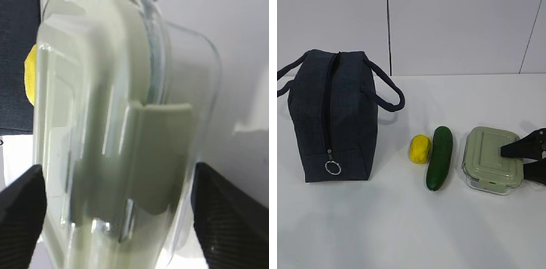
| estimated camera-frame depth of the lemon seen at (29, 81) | 0.252 meters |
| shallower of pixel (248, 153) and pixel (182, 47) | Pixel (248, 153) |
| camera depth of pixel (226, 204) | 0.091 meters |
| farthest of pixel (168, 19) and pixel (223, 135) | Pixel (168, 19) |
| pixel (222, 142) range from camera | 0.120 meters |
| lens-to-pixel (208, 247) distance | 0.107 meters |
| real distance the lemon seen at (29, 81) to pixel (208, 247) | 0.213 meters |
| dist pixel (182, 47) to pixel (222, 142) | 0.049 meters |
